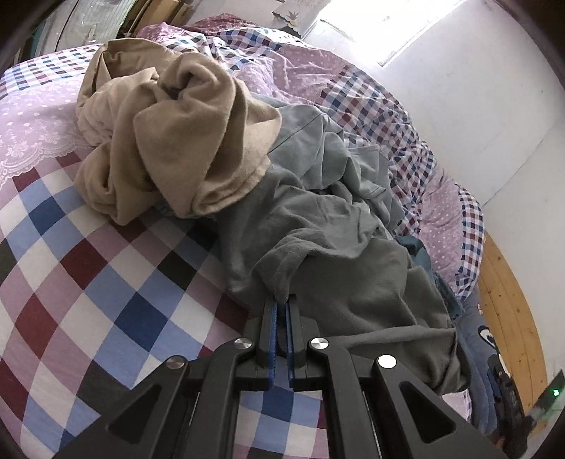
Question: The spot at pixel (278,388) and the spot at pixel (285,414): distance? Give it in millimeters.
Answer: 20 mm

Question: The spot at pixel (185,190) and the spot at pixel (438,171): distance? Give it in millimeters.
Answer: 1034 mm

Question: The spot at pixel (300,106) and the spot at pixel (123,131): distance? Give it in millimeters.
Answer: 284 mm

